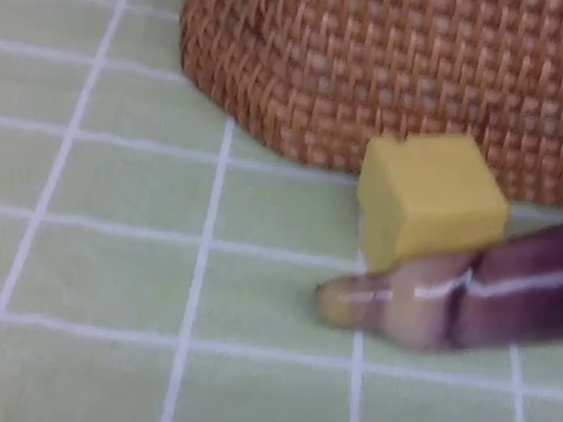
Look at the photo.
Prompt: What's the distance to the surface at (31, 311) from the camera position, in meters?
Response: 0.263 m

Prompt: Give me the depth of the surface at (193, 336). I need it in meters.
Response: 0.267 m

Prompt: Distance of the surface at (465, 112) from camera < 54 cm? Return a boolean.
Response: true

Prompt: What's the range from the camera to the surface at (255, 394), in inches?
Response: 10.1 in

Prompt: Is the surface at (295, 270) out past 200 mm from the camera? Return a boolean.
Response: true

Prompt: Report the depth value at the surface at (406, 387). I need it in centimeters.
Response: 26.8 cm

